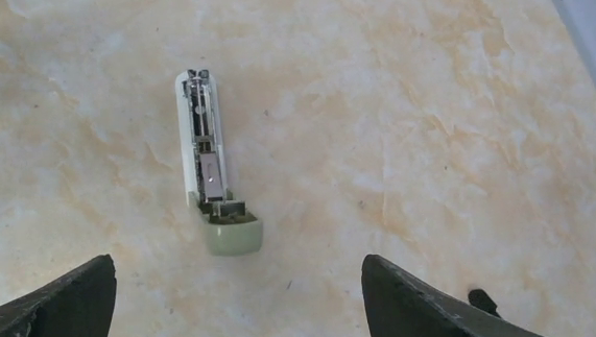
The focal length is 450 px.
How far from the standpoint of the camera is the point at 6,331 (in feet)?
0.251

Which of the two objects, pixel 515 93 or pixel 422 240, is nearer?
pixel 422 240

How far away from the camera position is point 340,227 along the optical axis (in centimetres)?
34.4

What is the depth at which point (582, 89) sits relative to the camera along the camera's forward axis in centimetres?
44.5

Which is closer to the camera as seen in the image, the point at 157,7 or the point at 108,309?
the point at 108,309

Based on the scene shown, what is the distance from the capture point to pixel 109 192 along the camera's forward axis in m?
0.300

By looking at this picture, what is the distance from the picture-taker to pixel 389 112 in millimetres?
381

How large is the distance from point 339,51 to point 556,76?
0.210m

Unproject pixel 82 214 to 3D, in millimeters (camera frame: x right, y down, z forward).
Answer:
(-146, 31, 292)

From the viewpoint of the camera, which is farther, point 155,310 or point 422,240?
point 422,240

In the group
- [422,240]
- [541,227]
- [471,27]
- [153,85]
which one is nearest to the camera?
[153,85]

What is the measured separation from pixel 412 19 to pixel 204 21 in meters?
0.180

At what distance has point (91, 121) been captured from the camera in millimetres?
308

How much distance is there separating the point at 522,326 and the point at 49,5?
17.25 inches

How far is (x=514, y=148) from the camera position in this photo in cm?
40.8

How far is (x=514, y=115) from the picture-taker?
0.416m

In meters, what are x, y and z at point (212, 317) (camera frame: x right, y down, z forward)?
(-0.059, 0.103, 0.301)

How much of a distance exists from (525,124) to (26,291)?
0.417m

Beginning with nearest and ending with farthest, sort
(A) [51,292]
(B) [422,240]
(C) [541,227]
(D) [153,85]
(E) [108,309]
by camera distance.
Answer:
(A) [51,292] → (E) [108,309] → (D) [153,85] → (B) [422,240] → (C) [541,227]

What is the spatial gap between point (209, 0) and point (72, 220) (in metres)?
0.197

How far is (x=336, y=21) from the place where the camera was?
0.386 m

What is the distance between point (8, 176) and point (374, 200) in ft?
0.864

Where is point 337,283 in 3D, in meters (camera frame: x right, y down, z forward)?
(0.029, 0.085, 0.333)
